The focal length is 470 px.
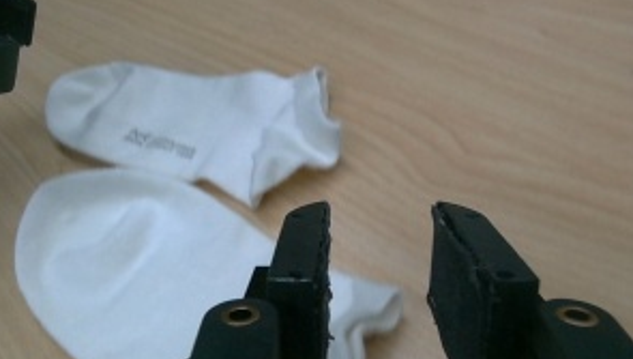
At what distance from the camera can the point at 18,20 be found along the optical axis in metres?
0.226

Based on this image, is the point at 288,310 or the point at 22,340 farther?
the point at 22,340

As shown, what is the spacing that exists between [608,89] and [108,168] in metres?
0.255

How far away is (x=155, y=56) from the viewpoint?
321mm

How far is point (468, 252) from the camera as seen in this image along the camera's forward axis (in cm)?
8.2

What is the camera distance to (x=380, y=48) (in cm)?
28.2

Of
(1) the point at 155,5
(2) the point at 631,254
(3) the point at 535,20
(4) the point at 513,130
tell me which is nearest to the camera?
(2) the point at 631,254

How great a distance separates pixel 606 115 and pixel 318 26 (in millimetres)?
180

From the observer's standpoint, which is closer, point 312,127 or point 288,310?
point 288,310

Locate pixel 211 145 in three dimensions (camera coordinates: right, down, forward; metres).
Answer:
(-0.053, -0.017, 0.240)

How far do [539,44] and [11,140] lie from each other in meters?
0.306

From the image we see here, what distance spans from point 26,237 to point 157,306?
8.0 cm

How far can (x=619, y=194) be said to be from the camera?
0.179m

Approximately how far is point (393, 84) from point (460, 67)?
0.125ft

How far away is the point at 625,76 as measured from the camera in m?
0.227

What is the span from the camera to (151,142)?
0.249 meters

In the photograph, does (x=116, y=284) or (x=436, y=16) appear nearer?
(x=116, y=284)

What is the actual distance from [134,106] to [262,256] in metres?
0.136

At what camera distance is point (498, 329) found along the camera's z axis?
71 mm

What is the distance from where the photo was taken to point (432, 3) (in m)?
0.307

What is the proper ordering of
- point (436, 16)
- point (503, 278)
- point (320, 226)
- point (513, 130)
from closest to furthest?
point (503, 278)
point (320, 226)
point (513, 130)
point (436, 16)

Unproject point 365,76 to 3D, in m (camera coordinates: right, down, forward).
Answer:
(0.028, -0.057, 0.264)

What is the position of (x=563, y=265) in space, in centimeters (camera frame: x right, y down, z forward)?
(9.0, 3.1, 16.2)
